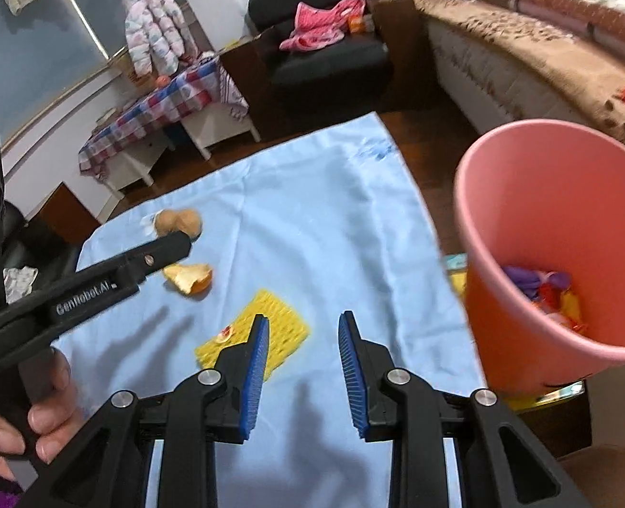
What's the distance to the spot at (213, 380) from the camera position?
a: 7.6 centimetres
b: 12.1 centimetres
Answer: a
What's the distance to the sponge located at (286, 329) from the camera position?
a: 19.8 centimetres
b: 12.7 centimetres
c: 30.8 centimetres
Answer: a
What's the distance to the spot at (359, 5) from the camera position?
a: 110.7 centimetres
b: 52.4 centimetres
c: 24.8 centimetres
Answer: a
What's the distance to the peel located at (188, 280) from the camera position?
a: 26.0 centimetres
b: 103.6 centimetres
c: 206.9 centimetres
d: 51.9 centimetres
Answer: a
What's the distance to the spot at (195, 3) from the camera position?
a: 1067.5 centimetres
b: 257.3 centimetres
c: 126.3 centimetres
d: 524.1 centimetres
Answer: c
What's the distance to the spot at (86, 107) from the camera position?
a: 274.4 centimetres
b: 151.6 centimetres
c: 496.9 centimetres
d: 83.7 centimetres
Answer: b
